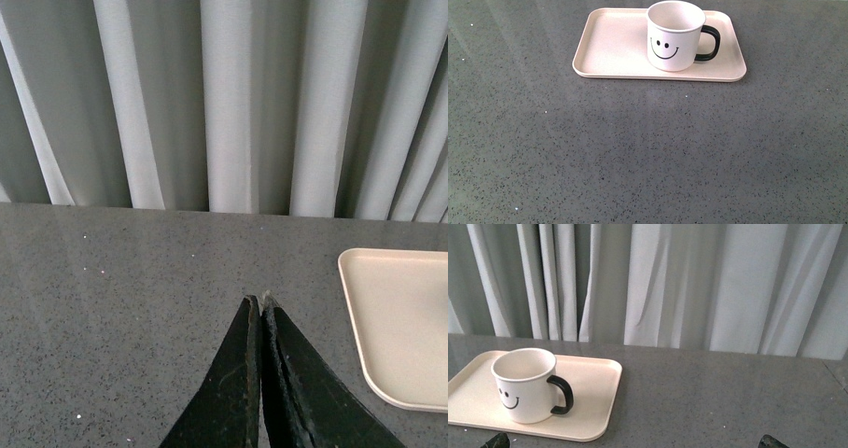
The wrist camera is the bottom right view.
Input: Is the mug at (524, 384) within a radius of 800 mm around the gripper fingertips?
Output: yes
